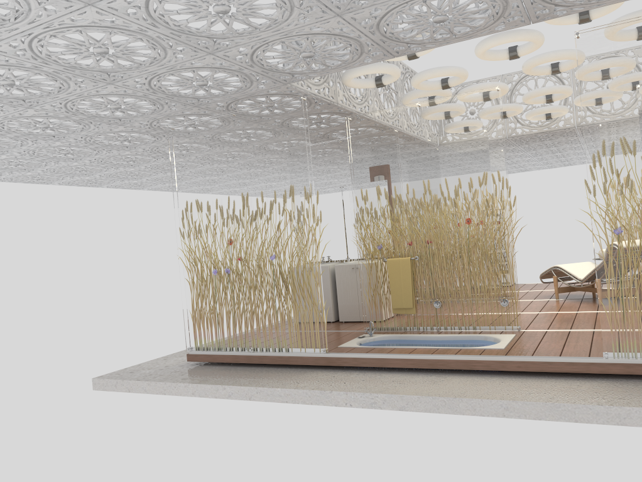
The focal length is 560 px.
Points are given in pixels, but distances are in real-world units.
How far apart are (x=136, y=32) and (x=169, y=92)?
1.64 metres

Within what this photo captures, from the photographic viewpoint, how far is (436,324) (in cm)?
631

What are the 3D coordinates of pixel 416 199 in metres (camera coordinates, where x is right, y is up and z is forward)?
(1.09, 0.47, 6.37)

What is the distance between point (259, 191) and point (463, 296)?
252 cm

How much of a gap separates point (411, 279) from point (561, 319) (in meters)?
1.79

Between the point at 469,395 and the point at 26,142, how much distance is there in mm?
6476

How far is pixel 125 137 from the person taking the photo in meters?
7.65

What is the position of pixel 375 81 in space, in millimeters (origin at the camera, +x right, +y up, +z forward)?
(674, 1979, 6910)

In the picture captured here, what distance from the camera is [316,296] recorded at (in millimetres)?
5593

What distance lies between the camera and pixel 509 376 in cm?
478

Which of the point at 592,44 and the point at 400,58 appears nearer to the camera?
the point at 592,44

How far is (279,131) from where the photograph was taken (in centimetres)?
573

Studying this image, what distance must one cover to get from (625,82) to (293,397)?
12.3 ft

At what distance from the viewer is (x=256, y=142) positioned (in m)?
5.86

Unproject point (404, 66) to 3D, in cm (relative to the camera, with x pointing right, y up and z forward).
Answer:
(142, 294, 941)

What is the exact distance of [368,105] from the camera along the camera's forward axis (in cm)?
782

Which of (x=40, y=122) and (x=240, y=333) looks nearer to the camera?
(x=240, y=333)

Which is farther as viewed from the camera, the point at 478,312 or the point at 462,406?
the point at 478,312

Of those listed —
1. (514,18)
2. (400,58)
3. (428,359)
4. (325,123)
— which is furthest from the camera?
(325,123)

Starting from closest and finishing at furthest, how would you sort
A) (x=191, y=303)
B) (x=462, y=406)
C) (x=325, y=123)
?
(x=462, y=406) → (x=191, y=303) → (x=325, y=123)

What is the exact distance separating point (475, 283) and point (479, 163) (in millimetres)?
1305

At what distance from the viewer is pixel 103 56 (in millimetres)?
4599

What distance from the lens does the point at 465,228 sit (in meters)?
6.12
